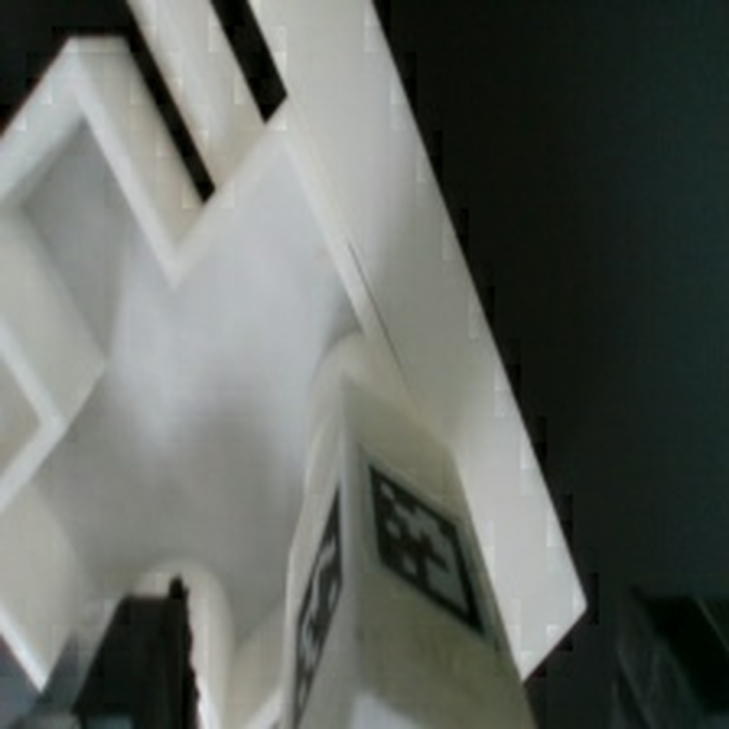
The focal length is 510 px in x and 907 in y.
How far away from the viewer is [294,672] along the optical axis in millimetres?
97

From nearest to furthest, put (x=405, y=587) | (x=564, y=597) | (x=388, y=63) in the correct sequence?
(x=405, y=587), (x=388, y=63), (x=564, y=597)

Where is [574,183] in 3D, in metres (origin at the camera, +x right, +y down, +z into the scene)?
(0.059, -0.028, 0.149)

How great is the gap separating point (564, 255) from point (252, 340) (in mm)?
93

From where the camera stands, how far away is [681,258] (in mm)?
157

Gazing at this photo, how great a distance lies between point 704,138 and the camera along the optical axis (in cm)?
15.1

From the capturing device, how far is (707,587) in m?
0.183

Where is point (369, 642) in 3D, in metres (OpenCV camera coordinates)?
(0.000, 0.022, 0.070)

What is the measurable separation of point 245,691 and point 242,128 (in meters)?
0.090

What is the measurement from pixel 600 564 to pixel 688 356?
0.155ft

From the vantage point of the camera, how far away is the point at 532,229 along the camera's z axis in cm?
15.0

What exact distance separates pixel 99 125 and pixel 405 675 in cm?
9.0

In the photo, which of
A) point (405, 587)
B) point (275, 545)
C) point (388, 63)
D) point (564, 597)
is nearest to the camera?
point (405, 587)

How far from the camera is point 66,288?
0.455 feet

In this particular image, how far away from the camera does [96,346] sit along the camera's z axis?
5.58 inches

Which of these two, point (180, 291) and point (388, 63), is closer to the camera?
point (388, 63)

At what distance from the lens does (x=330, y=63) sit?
0.109m

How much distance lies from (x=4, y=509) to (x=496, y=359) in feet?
0.428

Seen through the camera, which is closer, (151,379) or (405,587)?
(405,587)

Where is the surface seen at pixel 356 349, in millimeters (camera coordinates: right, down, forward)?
(-4, -1, 144)

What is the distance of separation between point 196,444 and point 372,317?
2.45 inches

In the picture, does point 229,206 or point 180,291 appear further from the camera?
point 180,291

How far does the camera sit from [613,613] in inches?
7.09
